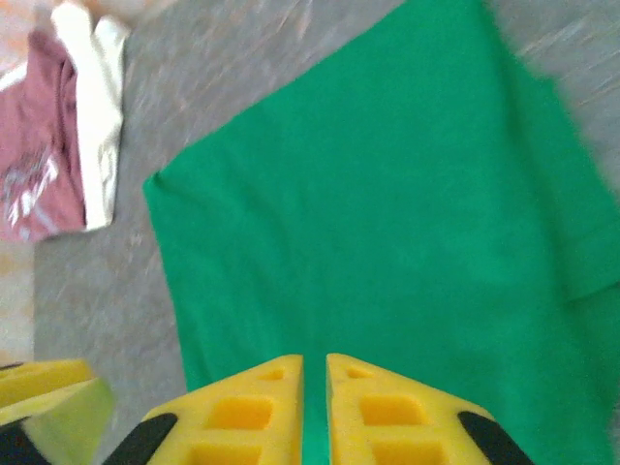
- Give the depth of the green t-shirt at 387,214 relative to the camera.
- 19.7 centimetres or so.
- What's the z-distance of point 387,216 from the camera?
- Approximately 19.7 centimetres.
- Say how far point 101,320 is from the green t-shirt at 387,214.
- About 36.4 centimetres apart.
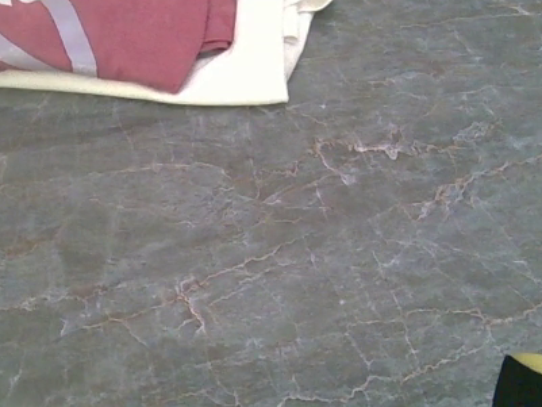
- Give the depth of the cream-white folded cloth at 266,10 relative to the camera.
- 27.3 centimetres or so.
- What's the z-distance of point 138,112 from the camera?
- Approximately 25.1 centimetres.
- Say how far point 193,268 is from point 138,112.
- About 9.3 centimetres apart.
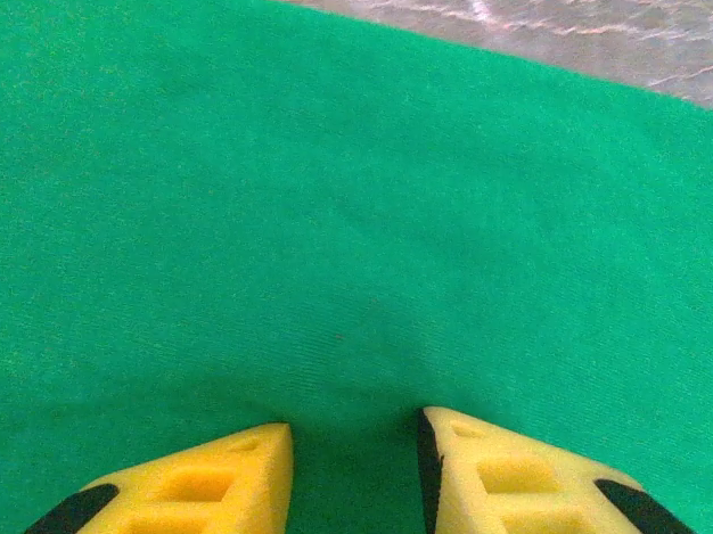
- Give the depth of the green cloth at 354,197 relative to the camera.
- 10.0 centimetres or so.
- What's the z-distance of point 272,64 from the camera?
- Approximately 10.0 centimetres.
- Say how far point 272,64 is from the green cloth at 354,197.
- About 3.6 centimetres apart.
